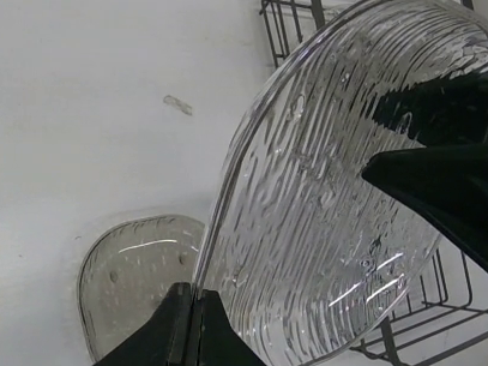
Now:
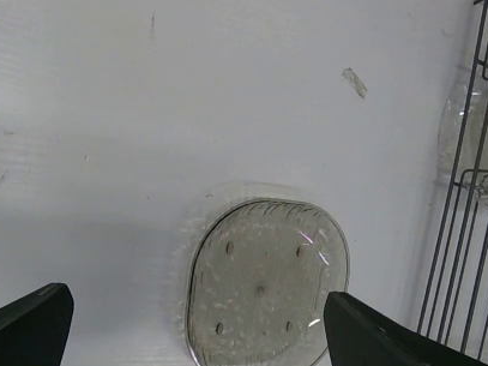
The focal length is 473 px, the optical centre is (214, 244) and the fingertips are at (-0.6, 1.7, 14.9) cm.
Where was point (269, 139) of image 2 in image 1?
[114, 173]
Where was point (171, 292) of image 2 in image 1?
[73, 332]
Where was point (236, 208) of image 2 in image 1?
[101, 239]
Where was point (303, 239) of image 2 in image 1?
[181, 247]
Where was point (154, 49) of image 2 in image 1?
out of view
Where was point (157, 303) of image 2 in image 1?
[64, 345]
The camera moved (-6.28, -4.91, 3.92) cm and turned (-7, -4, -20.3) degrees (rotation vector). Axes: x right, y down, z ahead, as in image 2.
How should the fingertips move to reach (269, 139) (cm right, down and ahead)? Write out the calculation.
In image 1: (114, 173)
Lens distortion: small
With the camera's turn undone = (114, 173) rotated by (7, 4, 20.3) degrees = (186, 89)
Shift in x = 186 - 269 = -83 px
Pixels from centre = 186 - 214 = -28 px
Depth = (focal length × move right - pixels from centre × move ahead) / shift = (473 × (-6.28) - (-28) × 3.92) / (-83) = (-2970.44 - (-109.76)) / (-83) = -2860.68 / (-83) = 34.5 cm
Right of the camera = (x - centre x) × depth / focal length = (269 - 214) × 34.5 / 473 = 4.0 cm
Down from the camera = (y - centre y) × depth / focal length = (139 - 244) × 34.5 / 473 = -7.7 cm
From the fingertips = (right, down, depth) - fingertips = (4.0, -7.7, 34.5) - (-0.6, 1.7, 14.9) = (4.6, -9.4, 19.6) cm
If I closed now, would that point be between the fingertips? no
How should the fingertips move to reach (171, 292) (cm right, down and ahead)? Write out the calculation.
In image 1: (73, 332)
Lens distortion: small
With the camera's turn undone = (73, 332) rotated by (7, 4, 20.3) degrees = (98, 226)
Shift in x = 98 - 171 = -73 px
Pixels from centre = 98 - 214 = -116 px
Depth = (focal length × move right - pixels from centre × move ahead) / shift = (473 × (-6.28) - (-116) × 3.92) / (-73) = (-2970.44 - (-454.72)) / (-73) = -2515.72 / (-73) = 34.5 cm
Right of the camera = (x - centre x) × depth / focal length = (171 - 214) × 34.5 / 473 = -3.1 cm
Down from the camera = (y - centre y) × depth / focal length = (292 - 244) × 34.5 / 473 = 3.5 cm
From the fingertips = (right, down, depth) - fingertips = (-3.1, 3.5, 34.5) - (-0.6, 1.7, 14.9) = (-2.5, 1.8, 19.6) cm
If I closed now, would that point be between the fingertips? no
